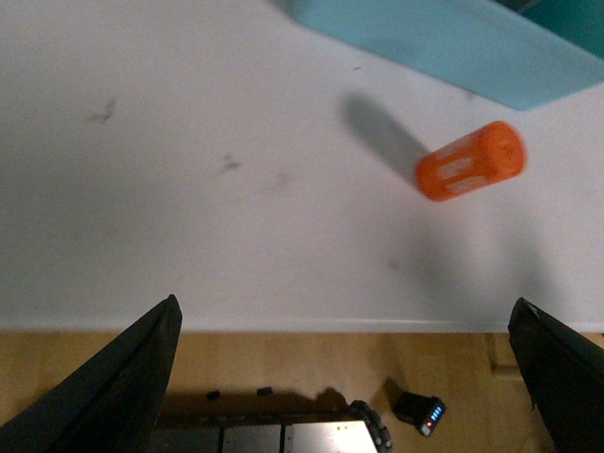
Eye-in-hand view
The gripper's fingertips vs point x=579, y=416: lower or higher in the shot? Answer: Higher
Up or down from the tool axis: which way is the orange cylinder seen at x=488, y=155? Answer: Down
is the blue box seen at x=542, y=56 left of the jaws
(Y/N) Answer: N
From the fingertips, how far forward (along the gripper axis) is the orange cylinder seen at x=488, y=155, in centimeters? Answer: 19.9 cm
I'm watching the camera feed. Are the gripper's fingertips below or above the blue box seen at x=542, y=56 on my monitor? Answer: Below
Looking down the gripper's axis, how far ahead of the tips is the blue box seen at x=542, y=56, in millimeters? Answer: 292 mm
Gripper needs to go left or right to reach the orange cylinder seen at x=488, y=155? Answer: Right
